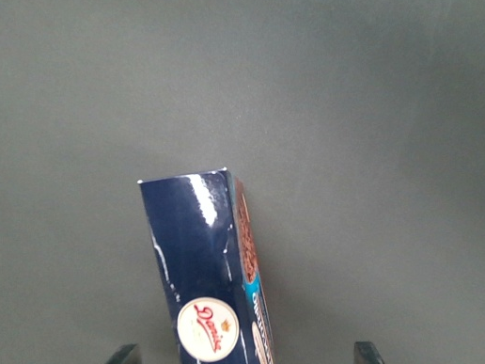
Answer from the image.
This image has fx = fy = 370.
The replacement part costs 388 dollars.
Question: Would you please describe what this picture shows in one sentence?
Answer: A dark blue product box with a round logo lies on a plain grey surface, with the dark tips of a gripper just visible at the bottom edge.

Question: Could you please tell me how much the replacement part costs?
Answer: 388 dollars

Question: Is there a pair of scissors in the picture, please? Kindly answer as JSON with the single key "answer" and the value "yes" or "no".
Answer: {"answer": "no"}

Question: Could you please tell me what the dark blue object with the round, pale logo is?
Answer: It is a cardboard box of packaged food.

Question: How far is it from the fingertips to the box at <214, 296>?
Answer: 2.6 cm

